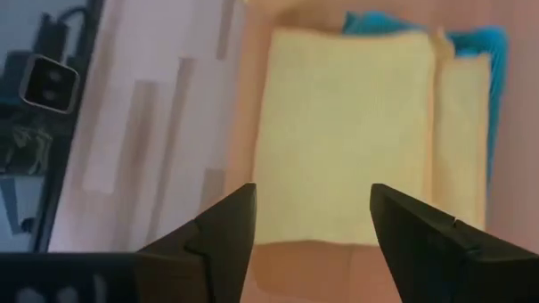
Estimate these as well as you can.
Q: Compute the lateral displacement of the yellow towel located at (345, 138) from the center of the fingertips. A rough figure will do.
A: Right: 3 cm.
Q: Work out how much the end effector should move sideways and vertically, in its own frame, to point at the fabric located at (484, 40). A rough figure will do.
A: Right: 12 cm and up: 5 cm.
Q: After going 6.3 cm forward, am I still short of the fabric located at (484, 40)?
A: Yep.
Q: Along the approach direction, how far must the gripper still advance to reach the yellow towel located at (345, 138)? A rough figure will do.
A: 10 cm.
